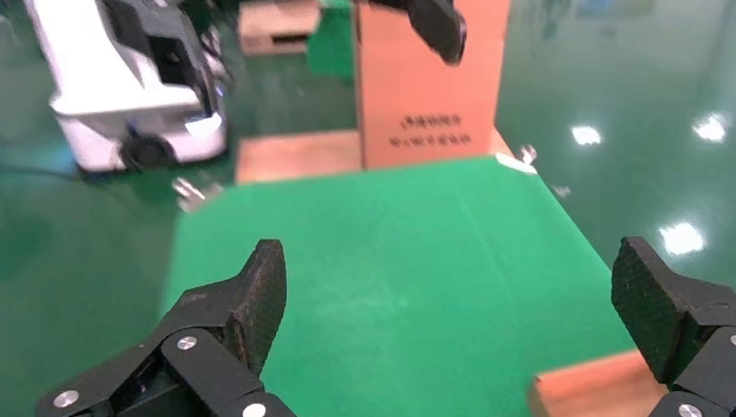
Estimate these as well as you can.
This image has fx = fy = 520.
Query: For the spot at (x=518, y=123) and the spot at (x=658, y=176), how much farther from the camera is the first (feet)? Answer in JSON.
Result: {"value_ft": 1.1}
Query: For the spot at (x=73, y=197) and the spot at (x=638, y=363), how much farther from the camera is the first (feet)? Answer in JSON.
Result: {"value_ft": 5.0}
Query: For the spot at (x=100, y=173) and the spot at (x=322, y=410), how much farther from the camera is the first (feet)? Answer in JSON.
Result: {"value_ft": 5.4}
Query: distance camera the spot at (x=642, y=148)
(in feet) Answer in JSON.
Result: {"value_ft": 6.5}
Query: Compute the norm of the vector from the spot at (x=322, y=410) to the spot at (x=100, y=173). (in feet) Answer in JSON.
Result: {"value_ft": 6.5}
